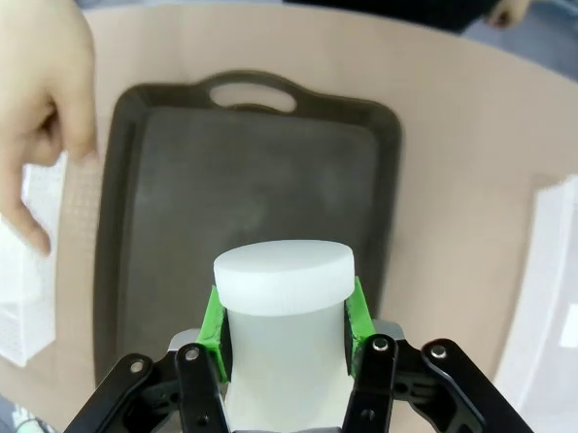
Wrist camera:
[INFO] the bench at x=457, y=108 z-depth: 0.320 m
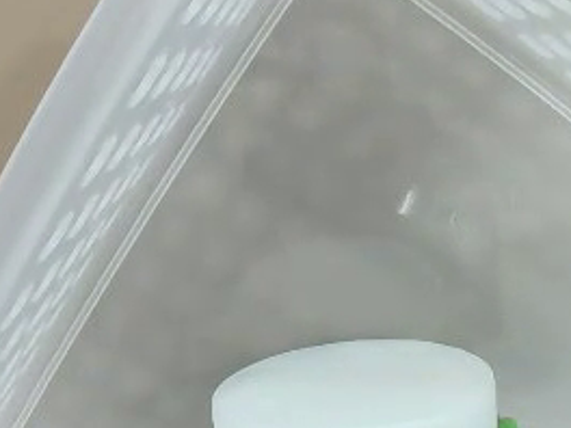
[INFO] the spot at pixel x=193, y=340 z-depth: 0.170 m
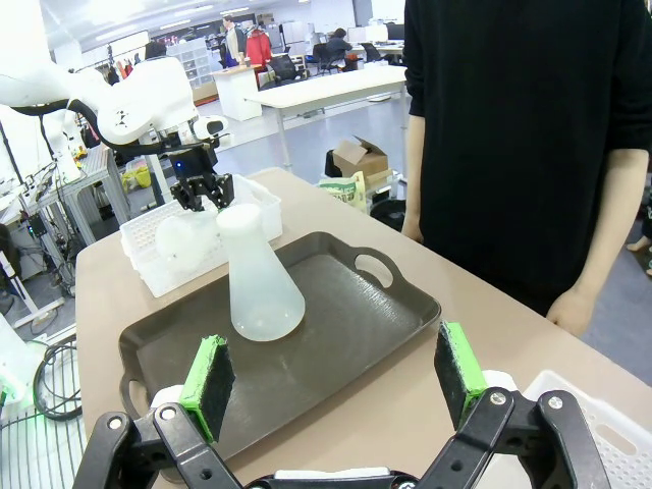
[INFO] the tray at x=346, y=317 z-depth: 0.500 m
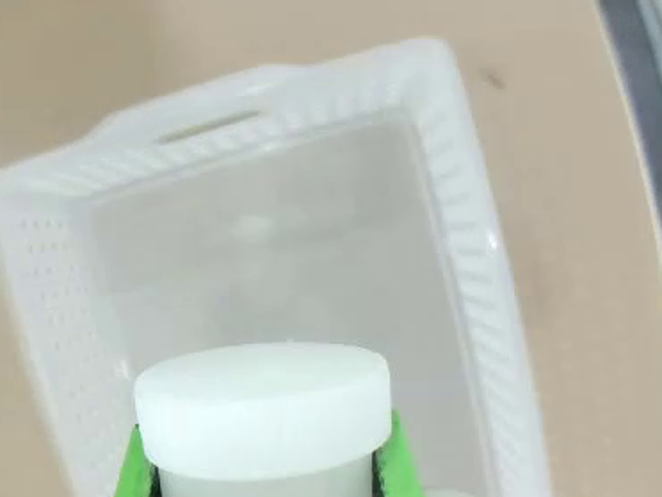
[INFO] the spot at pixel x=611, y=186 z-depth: 0.335 m
